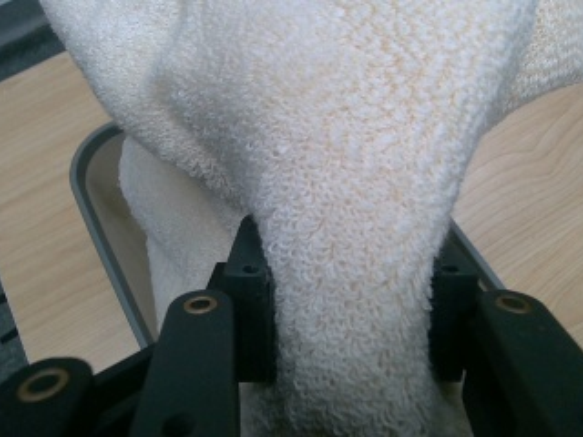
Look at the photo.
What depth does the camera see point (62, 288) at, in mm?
330
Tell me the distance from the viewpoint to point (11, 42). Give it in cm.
116.5
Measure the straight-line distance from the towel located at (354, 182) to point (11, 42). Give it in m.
1.471
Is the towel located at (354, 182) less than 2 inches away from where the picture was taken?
nope
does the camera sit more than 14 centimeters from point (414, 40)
nope
